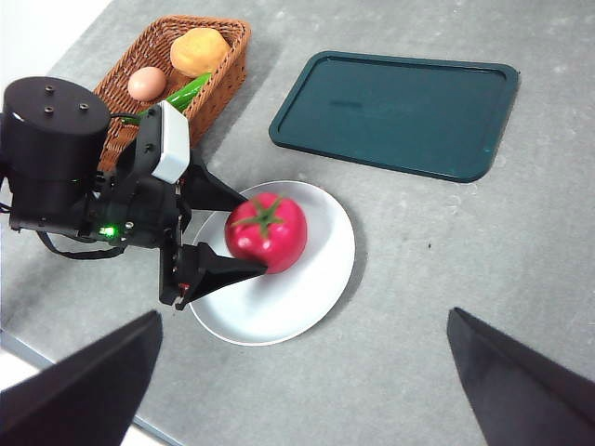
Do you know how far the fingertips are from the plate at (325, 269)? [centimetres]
29.7 centimetres
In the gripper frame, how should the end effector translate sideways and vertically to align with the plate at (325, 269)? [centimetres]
right by 2.0 centimetres, down by 12.5 centimetres
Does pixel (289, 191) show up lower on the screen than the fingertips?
nope
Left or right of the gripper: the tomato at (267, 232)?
left
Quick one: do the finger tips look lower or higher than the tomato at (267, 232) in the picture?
lower
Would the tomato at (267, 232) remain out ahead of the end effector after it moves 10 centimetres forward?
yep
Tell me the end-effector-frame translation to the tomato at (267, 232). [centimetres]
left by 3.6 centimetres, down by 7.9 centimetres, forward by 25.5 centimetres
